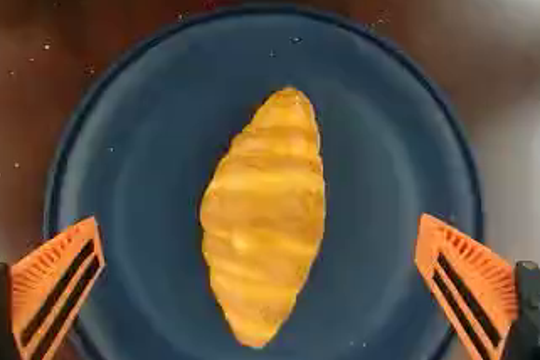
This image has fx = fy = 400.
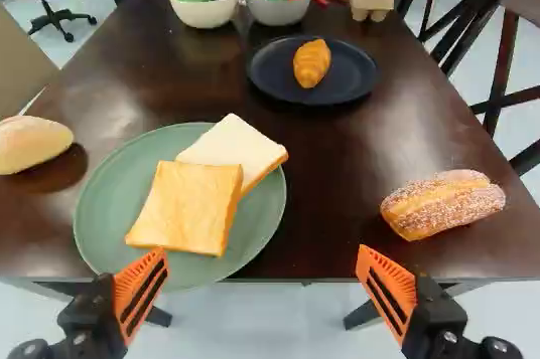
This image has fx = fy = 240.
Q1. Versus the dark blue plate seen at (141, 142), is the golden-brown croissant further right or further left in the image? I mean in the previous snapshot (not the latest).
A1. right

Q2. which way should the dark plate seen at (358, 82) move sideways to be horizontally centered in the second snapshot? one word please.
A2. left

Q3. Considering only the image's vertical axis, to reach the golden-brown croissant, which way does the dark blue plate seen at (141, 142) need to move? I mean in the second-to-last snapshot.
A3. down

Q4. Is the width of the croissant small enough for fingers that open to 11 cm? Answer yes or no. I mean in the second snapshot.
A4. Yes.

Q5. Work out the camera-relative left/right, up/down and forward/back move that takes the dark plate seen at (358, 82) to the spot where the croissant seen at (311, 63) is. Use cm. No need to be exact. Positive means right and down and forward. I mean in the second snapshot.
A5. (-9, -2, -3)

